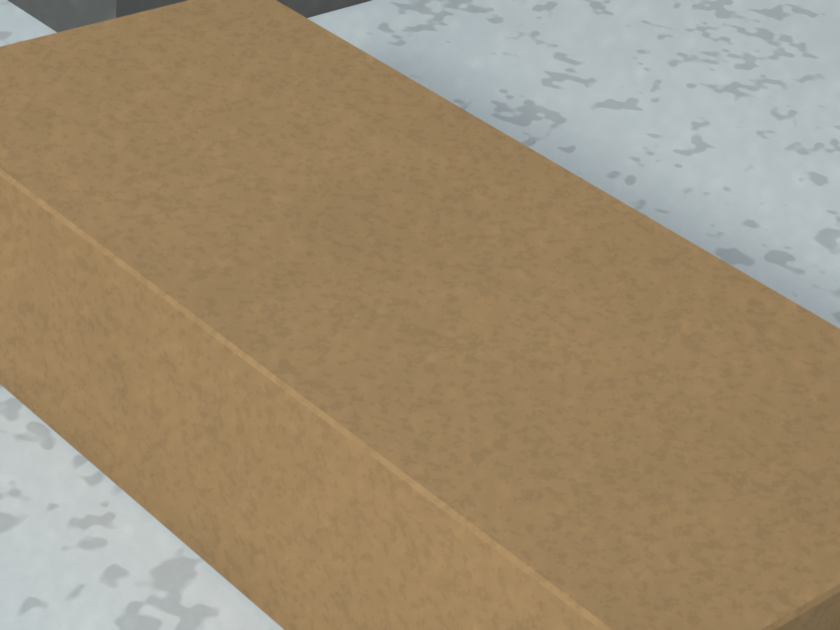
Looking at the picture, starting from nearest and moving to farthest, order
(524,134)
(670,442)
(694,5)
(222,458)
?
(670,442) < (222,458) < (524,134) < (694,5)

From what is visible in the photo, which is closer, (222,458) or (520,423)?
(520,423)

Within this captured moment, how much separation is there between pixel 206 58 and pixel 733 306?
14.4cm

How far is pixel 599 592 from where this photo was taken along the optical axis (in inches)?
13.33

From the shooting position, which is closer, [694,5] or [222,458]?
[222,458]

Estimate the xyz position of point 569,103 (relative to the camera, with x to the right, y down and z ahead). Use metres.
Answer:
(0.043, -0.061, 0.612)

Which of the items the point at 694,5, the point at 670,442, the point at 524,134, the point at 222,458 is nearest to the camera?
the point at 670,442

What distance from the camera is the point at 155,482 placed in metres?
0.424

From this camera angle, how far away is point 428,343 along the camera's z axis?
1.299 ft

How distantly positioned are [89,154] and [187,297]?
0.194 ft

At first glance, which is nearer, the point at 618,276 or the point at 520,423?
the point at 520,423

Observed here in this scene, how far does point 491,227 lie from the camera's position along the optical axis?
43.6 centimetres

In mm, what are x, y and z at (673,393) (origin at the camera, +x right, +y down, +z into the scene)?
(47, 14, 390)

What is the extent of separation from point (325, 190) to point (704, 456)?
0.110m

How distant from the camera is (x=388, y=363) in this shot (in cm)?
38.9

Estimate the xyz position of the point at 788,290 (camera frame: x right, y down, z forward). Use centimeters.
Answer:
(9.3, -0.6, 53.4)

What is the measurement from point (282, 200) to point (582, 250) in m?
0.062

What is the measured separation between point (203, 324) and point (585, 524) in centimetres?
8.6

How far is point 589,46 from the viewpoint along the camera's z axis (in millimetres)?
647

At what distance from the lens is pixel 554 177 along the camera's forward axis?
0.457 meters

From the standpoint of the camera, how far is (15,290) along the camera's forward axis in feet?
1.459

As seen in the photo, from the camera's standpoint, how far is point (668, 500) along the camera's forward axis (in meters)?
0.361
